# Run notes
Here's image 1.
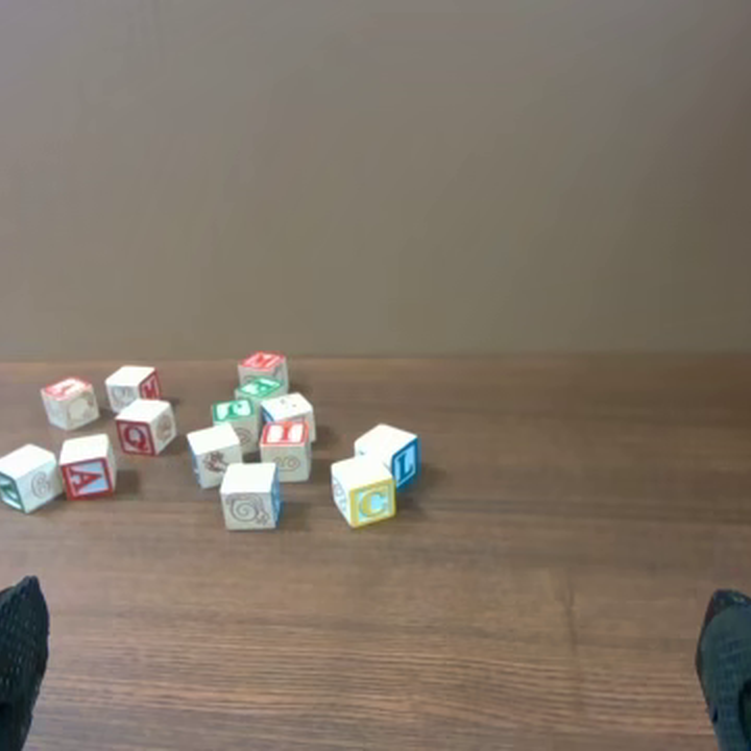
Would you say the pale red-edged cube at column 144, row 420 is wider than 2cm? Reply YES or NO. YES
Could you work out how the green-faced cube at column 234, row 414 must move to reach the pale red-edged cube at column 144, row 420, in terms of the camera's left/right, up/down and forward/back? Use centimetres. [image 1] left: 6.5cm / down: 0.5cm / forward: 0.3cm
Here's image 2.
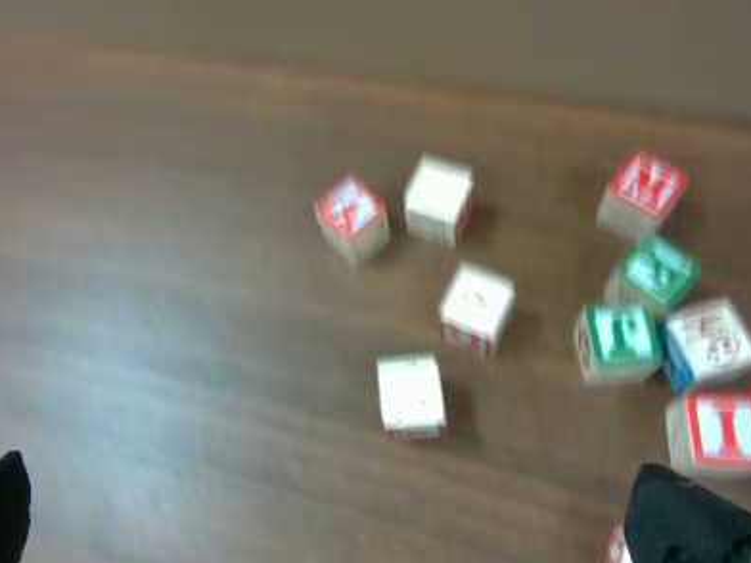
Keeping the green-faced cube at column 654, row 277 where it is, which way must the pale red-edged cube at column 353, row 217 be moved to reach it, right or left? right
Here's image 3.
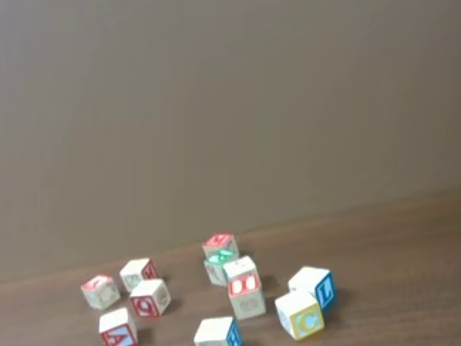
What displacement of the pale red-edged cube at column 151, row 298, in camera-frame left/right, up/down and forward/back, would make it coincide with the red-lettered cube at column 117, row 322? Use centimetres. left: 2.6cm / down: 1.9cm / back: 4.0cm
